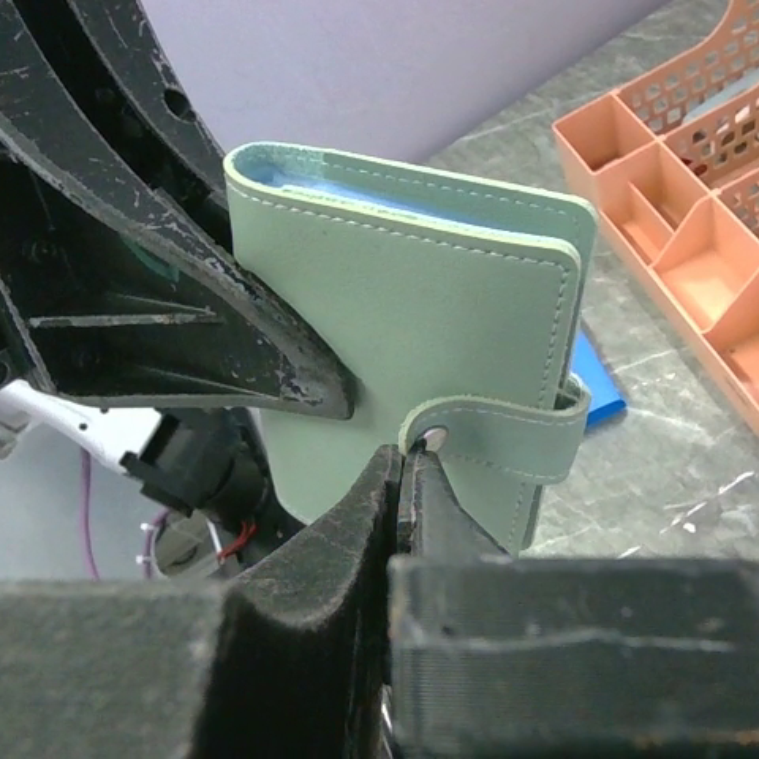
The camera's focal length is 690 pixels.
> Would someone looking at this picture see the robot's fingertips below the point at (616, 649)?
No.
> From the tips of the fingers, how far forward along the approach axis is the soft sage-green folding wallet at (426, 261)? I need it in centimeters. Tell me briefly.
1.9 centimeters in the pointing direction.
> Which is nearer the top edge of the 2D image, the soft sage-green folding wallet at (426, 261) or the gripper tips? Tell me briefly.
The soft sage-green folding wallet at (426, 261) is closer to the top edge than the gripper tips.
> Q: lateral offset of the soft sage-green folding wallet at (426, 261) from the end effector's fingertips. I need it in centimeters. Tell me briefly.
Estimate: 0.4 centimeters to the right.
